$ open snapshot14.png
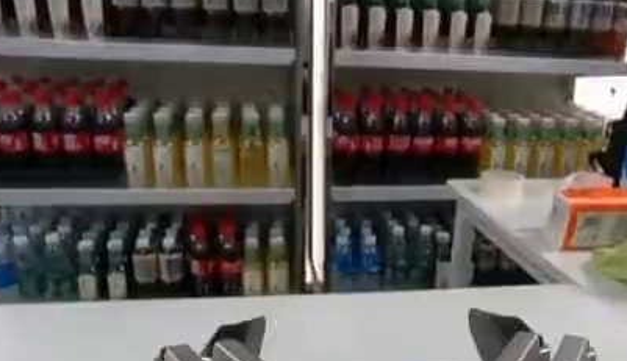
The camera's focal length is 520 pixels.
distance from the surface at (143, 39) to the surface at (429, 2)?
Straight line: 0.73 m.
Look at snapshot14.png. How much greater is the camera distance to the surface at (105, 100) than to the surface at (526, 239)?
0.47 m behind.
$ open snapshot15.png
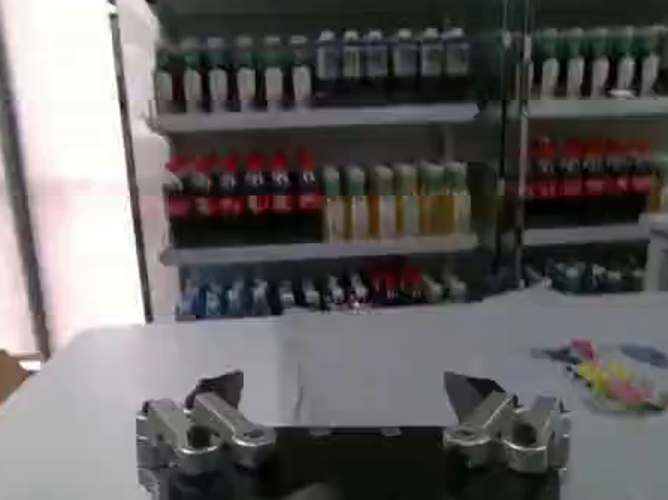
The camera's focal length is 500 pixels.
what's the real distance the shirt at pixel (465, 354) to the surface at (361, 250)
Best guess: 0.86 m.
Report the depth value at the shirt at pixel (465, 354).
Maybe 0.51 m.
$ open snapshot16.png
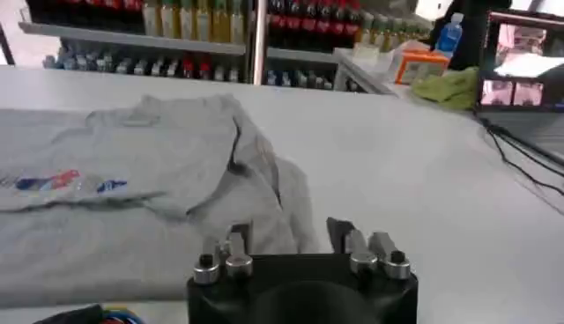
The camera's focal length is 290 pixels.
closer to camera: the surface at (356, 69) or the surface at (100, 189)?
Closer: the surface at (100, 189)
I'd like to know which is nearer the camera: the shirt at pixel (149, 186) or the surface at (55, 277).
The surface at (55, 277) is closest.
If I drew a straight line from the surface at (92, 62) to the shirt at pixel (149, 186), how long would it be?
roughly 1.28 m
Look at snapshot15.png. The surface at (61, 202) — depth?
1.88 m, roughly.
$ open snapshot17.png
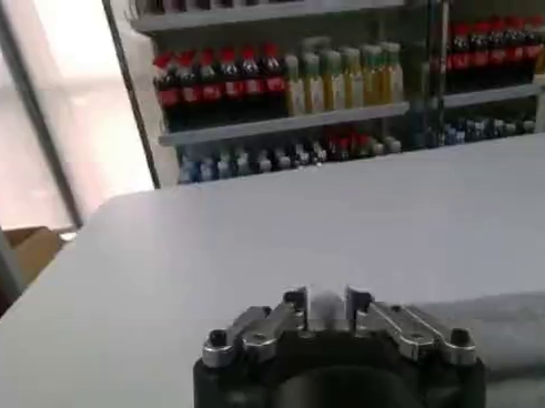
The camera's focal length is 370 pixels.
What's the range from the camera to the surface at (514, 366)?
About 0.21 m.
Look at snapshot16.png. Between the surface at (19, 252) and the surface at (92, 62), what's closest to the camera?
The surface at (19, 252) is the nearer one.
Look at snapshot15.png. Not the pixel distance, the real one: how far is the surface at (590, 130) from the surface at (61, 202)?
It comes to 1.96 m.
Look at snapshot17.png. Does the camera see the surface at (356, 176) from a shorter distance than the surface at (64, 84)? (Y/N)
Y
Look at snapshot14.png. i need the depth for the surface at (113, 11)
1.33 m from the camera.
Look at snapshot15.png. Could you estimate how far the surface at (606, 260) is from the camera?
About 1.59 m.
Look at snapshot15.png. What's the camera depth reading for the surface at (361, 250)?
1.36 m or so.
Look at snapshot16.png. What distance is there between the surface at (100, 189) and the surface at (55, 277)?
Roughly 0.11 m in a straight line.
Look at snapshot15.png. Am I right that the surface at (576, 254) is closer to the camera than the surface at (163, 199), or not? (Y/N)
N
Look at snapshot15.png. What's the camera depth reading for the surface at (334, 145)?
I'd estimate 1.66 m.
